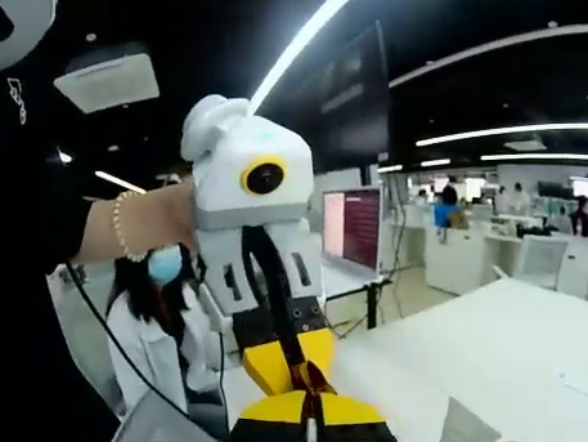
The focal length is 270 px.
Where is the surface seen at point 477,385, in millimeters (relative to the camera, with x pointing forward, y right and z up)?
(355, 350, -297)

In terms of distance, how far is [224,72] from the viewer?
2817mm

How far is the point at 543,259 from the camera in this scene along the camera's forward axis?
1212 mm

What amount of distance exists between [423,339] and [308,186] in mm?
595

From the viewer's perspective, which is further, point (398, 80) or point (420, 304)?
point (398, 80)

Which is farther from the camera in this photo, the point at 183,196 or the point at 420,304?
the point at 420,304

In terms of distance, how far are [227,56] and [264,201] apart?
301.5 centimetres

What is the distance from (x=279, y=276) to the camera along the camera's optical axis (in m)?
0.170

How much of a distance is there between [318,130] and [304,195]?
69.6 centimetres

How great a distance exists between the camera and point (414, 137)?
474.5 cm

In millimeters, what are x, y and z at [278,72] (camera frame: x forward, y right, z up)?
(2575, -179, 1580)

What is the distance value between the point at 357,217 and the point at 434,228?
2441 millimetres

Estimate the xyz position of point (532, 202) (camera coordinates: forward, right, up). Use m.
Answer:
(3.689, 4.446, 0.583)

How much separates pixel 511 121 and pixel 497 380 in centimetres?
500.1

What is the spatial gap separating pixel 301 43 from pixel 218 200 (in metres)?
2.423

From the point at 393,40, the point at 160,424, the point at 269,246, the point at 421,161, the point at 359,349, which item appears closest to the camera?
the point at 269,246

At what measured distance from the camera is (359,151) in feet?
2.029

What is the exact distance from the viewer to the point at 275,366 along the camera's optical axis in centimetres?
12.7

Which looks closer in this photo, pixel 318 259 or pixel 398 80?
pixel 318 259

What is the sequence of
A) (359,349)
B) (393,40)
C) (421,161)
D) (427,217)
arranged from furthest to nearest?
1. (421,161)
2. (427,217)
3. (393,40)
4. (359,349)

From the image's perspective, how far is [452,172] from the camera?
4884mm

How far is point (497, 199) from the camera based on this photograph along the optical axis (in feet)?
14.044

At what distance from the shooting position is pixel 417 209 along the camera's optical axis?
3.289 meters
